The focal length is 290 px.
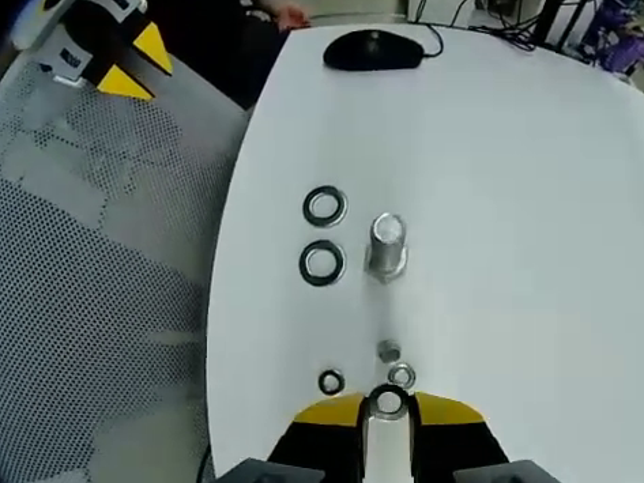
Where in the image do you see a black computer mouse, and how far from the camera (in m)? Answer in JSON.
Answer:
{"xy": [372, 49], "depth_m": 0.263}

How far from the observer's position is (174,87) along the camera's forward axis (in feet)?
0.70

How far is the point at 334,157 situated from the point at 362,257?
3.76 inches

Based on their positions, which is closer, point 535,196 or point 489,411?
point 489,411

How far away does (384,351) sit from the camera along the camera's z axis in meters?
0.18

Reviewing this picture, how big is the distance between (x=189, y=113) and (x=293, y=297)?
199 millimetres

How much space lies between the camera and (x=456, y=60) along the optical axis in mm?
271

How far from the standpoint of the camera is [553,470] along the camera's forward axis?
0.12 meters

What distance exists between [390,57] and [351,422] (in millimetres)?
327

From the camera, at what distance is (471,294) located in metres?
0.18

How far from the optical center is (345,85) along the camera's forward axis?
0.912 feet

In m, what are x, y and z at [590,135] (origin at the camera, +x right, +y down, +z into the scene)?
(0.299, -0.139, 0.208)

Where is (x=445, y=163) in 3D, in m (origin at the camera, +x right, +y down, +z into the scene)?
(0.103, -0.069, 0.223)

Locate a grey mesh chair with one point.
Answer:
[74,257]

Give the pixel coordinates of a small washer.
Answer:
(391, 403)

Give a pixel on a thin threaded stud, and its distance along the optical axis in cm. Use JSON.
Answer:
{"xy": [388, 351], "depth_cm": 18.2}

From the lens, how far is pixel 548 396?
0.14 meters

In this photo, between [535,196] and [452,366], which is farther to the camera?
[535,196]

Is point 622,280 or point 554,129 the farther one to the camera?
point 554,129

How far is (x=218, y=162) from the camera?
0.898 ft

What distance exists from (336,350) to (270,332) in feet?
0.17

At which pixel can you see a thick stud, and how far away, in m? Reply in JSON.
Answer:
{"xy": [387, 246], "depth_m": 0.146}
